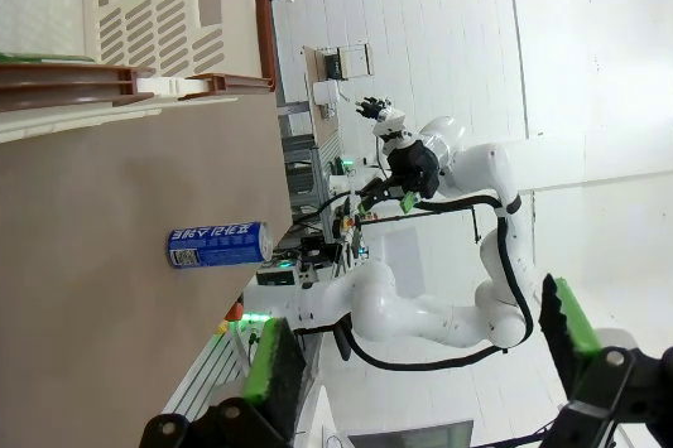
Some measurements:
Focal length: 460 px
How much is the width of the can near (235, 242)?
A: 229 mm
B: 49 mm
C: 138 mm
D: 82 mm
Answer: B: 49 mm
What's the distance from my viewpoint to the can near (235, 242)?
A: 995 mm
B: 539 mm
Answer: B: 539 mm
